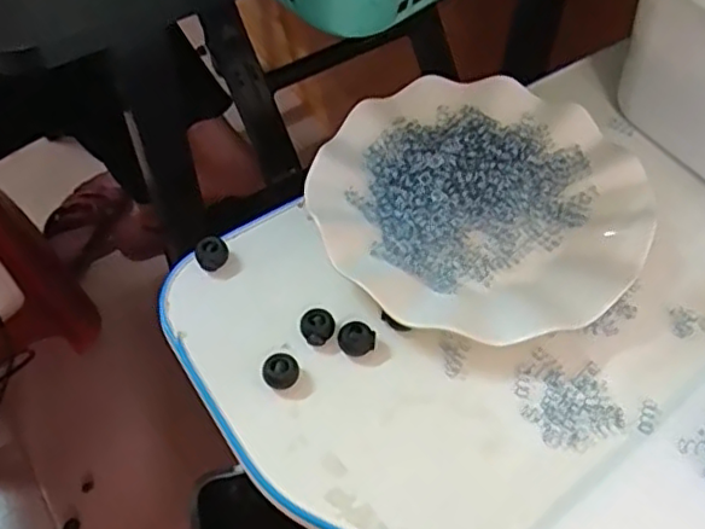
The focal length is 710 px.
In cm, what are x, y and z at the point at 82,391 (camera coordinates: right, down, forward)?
(-39.0, 18.4, 103.3)

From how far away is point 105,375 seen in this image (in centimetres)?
105.0

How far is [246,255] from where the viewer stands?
15.98 inches

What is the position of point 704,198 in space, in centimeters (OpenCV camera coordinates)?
(21.3, -4.0, 43.3)

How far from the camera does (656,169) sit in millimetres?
446

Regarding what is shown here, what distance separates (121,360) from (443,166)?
0.784 m

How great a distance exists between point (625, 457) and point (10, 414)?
92.2 cm

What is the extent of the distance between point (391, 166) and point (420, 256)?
0.062 metres

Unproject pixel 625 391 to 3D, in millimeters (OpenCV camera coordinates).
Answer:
(137, 64, 358)

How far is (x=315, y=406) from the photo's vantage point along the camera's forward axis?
1.159 feet

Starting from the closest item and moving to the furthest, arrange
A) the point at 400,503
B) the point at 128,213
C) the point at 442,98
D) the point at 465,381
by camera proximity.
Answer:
the point at 400,503, the point at 465,381, the point at 442,98, the point at 128,213

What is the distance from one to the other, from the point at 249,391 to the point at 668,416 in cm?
20.4

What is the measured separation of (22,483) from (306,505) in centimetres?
86.1

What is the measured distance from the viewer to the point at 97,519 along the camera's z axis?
0.968 m

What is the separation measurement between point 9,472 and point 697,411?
3.176 feet

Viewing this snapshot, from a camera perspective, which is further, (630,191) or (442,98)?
(442,98)

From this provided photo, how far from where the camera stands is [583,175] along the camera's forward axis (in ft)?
1.387

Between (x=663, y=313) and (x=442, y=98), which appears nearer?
(x=663, y=313)

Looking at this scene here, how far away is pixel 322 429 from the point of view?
0.346m

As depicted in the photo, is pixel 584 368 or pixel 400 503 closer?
pixel 400 503

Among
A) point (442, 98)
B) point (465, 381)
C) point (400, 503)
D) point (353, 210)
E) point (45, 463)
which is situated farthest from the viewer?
point (45, 463)

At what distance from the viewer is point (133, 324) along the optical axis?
1.094 metres

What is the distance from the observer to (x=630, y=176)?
16.20 inches
